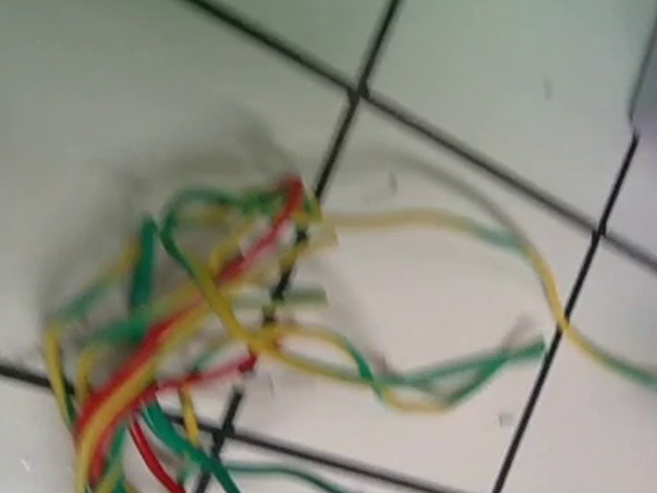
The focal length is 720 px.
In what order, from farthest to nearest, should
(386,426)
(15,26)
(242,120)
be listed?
(386,426) > (242,120) > (15,26)

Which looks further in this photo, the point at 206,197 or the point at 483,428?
the point at 483,428

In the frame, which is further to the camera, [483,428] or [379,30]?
[483,428]

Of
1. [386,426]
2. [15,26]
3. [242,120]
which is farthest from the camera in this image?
[386,426]

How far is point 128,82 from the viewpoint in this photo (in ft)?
0.585

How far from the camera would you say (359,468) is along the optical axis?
0.212 m

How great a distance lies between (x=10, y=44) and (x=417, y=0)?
4.18 inches

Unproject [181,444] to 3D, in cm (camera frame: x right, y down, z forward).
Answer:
(-3.8, 5.1, 18.4)

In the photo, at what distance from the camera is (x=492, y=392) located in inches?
9.04

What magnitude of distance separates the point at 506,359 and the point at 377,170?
3.01 inches

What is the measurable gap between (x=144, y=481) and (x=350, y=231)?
0.088 metres

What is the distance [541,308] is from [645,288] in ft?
0.154

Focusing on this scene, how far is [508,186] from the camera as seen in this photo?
0.225m

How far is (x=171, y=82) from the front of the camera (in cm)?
18.2

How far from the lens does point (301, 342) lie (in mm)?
201

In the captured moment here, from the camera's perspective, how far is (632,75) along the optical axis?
241mm

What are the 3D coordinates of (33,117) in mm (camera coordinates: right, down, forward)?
(-67, -29, 170)

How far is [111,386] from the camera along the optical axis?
0.539 feet

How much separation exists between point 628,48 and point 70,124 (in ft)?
0.576

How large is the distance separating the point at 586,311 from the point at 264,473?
0.403 feet

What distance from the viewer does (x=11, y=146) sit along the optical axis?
0.554 ft

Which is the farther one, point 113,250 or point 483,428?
point 483,428

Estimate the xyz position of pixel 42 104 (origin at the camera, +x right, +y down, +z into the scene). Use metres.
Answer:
(-0.065, -0.032, 0.171)
